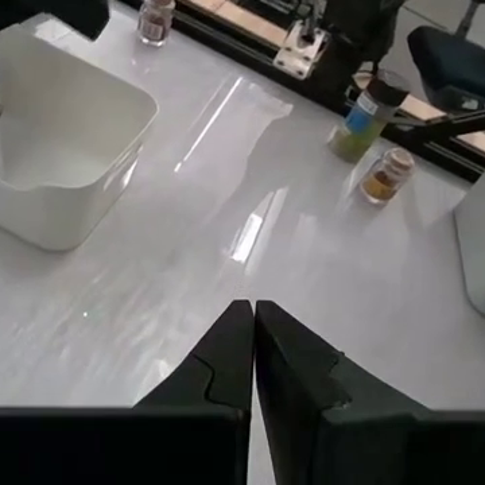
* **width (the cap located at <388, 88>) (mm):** 41
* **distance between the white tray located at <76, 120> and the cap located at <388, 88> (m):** 0.33
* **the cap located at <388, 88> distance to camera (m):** 0.47
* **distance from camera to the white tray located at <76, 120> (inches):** 15
